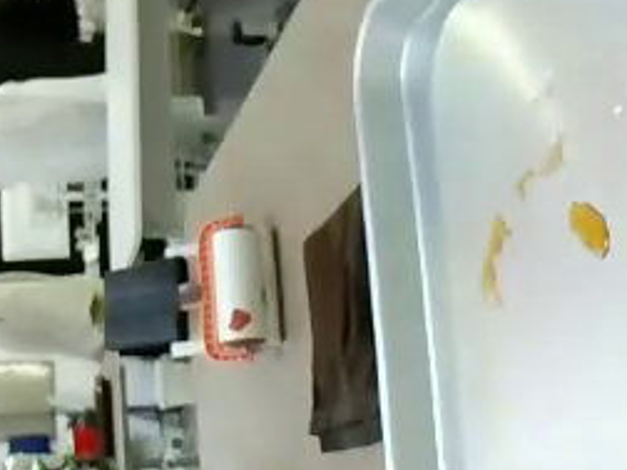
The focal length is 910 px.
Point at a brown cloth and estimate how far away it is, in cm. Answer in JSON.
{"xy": [347, 416], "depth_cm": 62.3}
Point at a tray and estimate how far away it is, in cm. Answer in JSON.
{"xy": [546, 73], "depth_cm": 38.7}
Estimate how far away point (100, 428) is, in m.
2.51
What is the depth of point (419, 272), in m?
0.52
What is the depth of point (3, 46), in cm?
578.5
